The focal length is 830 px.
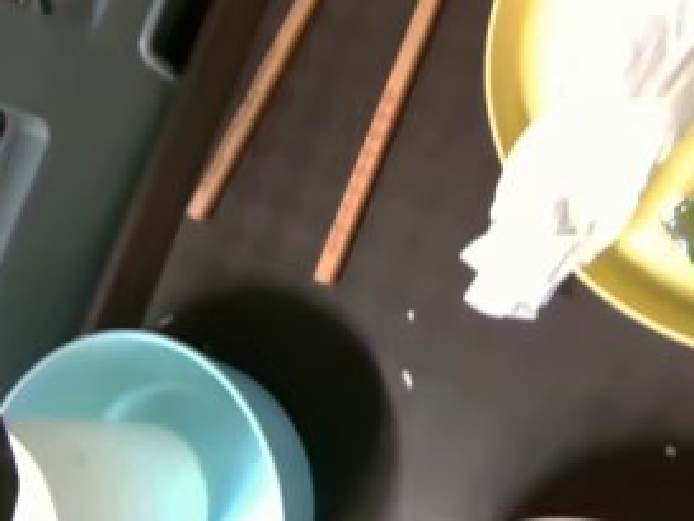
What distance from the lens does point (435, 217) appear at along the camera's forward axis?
11.28 inches

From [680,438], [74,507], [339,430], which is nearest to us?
[74,507]

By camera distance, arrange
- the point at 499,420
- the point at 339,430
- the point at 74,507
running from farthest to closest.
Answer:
the point at 339,430 → the point at 499,420 → the point at 74,507

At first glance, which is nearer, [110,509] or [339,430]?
[110,509]

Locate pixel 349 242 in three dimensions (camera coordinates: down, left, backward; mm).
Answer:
(-7, -1, -296)

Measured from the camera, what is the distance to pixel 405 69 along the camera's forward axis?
29.1cm

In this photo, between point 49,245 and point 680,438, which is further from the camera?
point 49,245

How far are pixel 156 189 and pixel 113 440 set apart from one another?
0.101m

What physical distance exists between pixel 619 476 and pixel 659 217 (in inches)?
3.21

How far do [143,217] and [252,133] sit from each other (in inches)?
2.11

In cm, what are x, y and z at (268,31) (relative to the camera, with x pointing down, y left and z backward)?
(-9.0, 3.0, -31.9)

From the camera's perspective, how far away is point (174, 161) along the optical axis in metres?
0.324

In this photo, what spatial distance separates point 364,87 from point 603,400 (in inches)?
5.42

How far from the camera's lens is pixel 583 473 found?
260 millimetres

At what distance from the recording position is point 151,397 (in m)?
0.297

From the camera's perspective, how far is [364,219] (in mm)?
297

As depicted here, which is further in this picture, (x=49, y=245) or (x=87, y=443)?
(x=49, y=245)

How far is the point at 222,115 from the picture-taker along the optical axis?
32.3 centimetres

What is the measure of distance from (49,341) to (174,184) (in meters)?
0.075

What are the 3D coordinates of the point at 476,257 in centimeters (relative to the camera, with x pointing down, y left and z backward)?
(-0.1, -3.9, -24.3)

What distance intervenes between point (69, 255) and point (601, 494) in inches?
8.05

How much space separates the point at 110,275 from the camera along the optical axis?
328 millimetres

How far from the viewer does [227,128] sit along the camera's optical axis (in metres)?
0.321
